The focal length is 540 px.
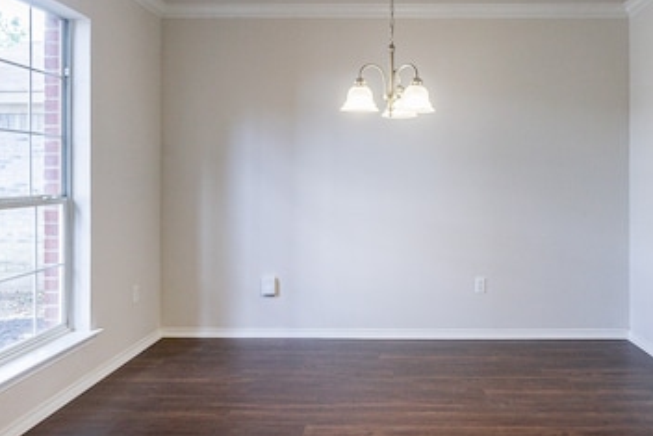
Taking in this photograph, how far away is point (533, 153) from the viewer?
13.1 feet

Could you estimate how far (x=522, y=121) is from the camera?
157 inches

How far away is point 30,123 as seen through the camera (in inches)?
124

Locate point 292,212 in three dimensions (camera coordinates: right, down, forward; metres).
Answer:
(-0.24, -0.05, 4.28)

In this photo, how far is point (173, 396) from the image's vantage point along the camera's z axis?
130 inches

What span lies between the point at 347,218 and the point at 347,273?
44 centimetres

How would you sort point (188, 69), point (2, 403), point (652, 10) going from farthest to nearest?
point (188, 69) > point (652, 10) > point (2, 403)

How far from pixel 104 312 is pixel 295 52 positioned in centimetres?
228

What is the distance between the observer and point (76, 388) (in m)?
3.38

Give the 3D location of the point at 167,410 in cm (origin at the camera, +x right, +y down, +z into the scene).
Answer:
(-83, 103, 310)

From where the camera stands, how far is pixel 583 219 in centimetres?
398

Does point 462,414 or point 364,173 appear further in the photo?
point 364,173

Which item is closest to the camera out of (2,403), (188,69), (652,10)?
(2,403)

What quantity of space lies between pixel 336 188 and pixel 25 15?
2236 millimetres

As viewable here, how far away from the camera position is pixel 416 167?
13.6 ft

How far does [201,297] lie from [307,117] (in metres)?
1.64

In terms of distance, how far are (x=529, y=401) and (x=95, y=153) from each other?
2.98 metres

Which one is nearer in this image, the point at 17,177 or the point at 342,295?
the point at 17,177

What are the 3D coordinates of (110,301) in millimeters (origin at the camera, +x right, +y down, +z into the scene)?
(-1378, 531, 3761)

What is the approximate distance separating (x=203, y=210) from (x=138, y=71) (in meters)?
1.13

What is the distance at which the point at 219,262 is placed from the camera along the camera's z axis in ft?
14.4

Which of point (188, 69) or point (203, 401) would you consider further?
point (188, 69)

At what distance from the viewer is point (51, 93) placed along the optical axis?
3326 millimetres
